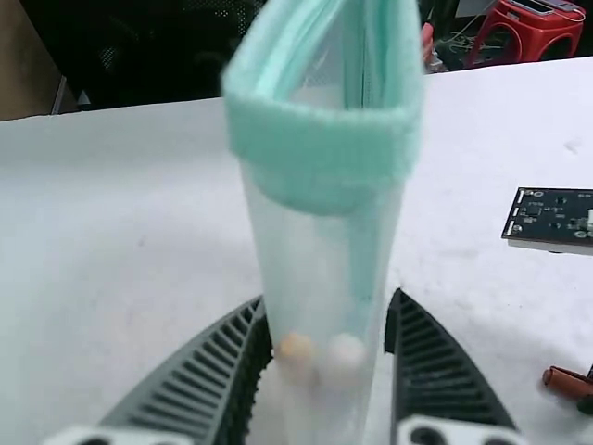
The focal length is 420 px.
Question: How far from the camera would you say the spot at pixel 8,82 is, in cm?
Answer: 123.4 cm

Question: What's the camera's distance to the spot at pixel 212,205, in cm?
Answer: 37.4 cm

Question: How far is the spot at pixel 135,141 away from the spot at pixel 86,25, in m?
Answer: 0.253 m

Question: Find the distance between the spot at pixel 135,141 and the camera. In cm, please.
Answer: 43.8 cm

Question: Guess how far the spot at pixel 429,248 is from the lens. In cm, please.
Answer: 33.9 cm

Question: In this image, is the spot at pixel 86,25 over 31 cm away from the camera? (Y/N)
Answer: Y

